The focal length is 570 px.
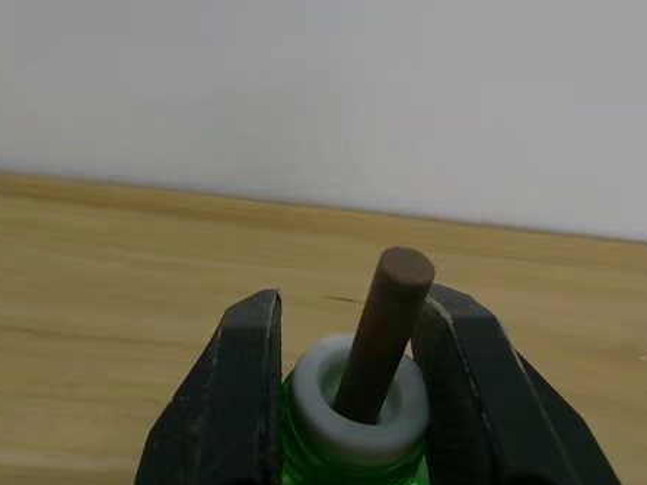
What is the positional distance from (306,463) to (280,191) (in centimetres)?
15.1

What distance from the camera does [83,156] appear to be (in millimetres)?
209

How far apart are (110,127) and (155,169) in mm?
23

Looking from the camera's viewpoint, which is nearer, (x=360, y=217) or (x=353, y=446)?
(x=353, y=446)

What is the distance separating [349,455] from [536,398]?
2.6 cm

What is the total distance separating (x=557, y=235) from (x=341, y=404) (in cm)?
18.6

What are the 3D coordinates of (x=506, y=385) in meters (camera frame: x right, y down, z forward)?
(0.022, 0.017, 0.068)

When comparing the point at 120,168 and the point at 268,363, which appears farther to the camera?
the point at 120,168

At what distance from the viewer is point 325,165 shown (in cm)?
21.4

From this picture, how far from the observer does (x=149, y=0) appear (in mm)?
174

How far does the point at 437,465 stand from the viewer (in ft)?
0.255

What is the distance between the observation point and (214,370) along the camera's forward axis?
69 millimetres

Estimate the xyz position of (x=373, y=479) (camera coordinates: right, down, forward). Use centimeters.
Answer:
(0.7, 3.4, 8.0)

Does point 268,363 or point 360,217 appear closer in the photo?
point 268,363

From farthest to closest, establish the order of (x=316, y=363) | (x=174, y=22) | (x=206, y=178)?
1. (x=206, y=178)
2. (x=174, y=22)
3. (x=316, y=363)

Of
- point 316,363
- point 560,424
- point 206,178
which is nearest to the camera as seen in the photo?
point 560,424

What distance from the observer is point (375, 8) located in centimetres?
17.8

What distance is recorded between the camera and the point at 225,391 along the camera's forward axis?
0.218 feet

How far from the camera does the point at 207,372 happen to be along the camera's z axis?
2.72 inches

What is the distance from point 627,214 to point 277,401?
211mm

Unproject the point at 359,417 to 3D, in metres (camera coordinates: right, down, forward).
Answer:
(0.005, 0.025, 0.082)

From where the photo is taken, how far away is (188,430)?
2.51 inches

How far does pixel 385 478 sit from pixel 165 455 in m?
0.033
